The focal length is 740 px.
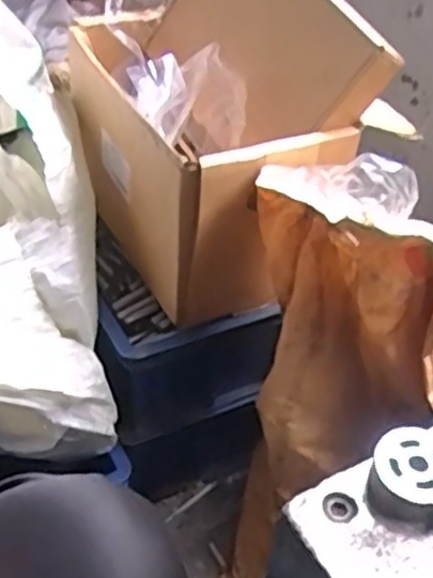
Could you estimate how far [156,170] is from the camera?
0.685 metres

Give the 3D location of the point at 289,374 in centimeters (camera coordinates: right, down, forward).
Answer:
(7.0, 8.2, 71.3)

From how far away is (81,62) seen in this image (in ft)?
2.564

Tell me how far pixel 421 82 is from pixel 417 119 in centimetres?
6.0

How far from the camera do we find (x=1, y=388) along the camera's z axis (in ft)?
2.331

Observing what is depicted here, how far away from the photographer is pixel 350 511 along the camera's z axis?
0.446 m

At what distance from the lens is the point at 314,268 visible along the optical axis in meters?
0.675

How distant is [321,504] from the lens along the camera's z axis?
448 mm

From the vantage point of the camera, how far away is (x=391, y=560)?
1.390 feet

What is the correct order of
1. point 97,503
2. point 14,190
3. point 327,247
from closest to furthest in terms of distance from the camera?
point 97,503
point 327,247
point 14,190

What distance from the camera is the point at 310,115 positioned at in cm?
68.2

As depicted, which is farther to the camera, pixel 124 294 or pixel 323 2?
pixel 124 294

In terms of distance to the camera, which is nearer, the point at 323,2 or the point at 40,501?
the point at 40,501

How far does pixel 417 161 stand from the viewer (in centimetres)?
127.9

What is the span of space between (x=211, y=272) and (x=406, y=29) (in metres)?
0.713

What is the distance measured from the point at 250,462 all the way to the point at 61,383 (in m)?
0.289

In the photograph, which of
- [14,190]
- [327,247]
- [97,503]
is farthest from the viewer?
[14,190]

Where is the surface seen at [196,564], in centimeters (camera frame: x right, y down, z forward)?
(-2.4, 32.4, 87.1)

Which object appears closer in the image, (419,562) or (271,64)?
(419,562)

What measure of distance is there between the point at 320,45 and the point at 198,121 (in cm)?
15.8

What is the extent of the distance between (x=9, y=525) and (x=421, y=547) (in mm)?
233

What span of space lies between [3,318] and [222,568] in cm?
38.4

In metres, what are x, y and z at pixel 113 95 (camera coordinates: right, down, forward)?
(-0.099, -0.188, 0.732)
